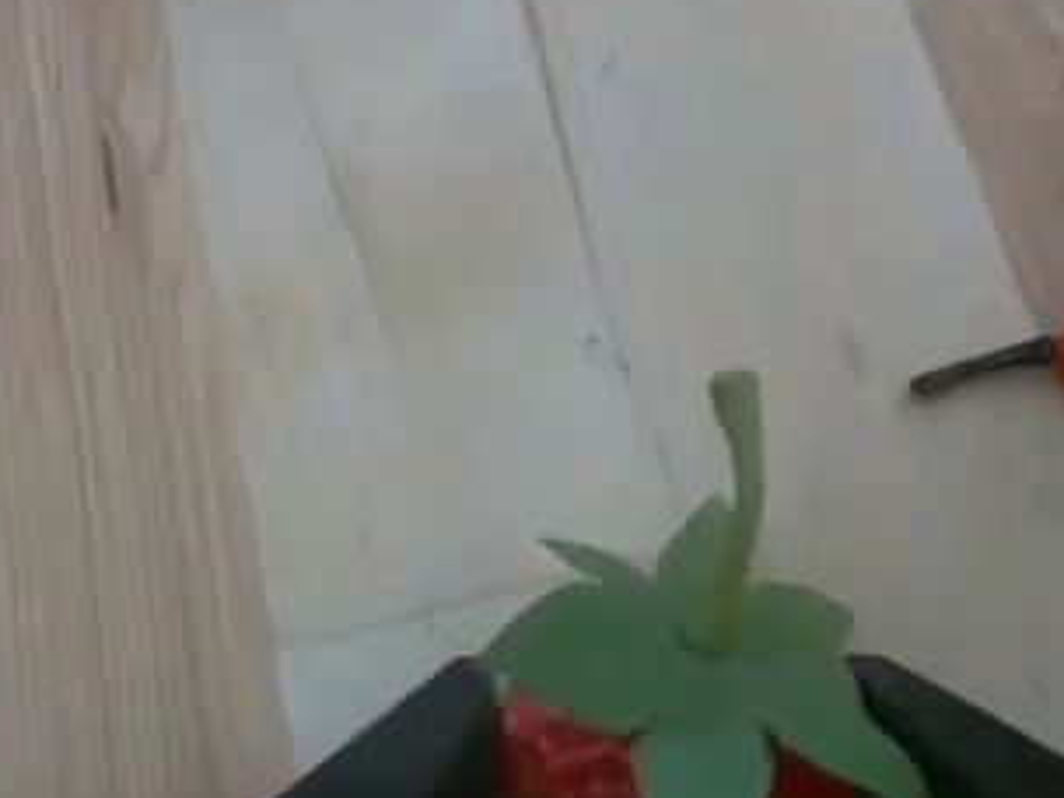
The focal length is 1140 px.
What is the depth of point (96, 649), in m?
0.123
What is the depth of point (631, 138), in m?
0.132
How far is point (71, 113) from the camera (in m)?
0.141
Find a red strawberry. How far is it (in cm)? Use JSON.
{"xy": [687, 719], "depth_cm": 8.9}
